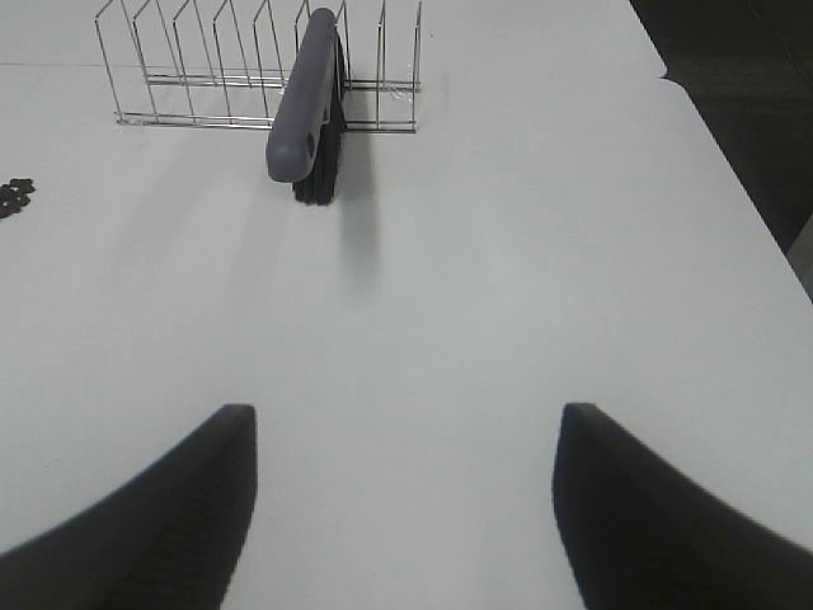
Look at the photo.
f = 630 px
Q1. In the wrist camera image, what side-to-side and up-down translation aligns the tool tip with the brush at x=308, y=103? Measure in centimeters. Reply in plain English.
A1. You'd go 6cm to the left and 3cm up.

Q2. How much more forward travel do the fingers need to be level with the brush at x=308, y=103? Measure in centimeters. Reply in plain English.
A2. About 35cm.

